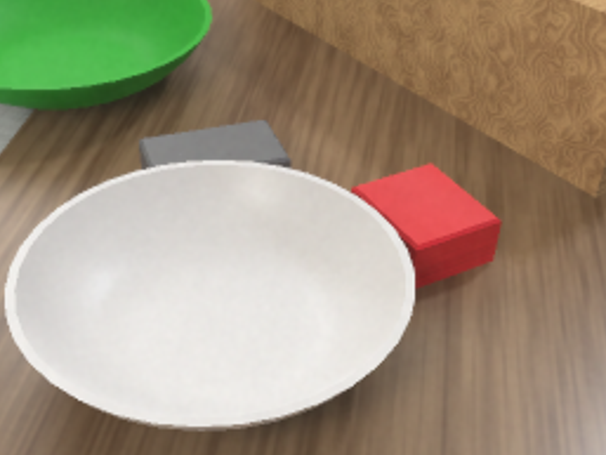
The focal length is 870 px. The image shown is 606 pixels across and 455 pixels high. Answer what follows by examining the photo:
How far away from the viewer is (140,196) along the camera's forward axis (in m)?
0.32

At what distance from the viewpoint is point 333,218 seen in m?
0.31

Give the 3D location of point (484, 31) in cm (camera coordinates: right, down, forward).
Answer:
(7.7, -8.3, 38.1)

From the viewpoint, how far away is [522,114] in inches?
14.93

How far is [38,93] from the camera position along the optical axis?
0.37m

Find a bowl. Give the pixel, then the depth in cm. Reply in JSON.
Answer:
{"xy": [211, 293], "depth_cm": 30.1}

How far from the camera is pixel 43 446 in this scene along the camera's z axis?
250mm

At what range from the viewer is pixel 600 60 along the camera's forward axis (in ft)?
1.11

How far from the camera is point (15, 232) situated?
1.091 ft

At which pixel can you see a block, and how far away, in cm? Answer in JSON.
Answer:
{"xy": [435, 222], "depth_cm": 31.1}

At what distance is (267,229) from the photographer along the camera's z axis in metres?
0.32
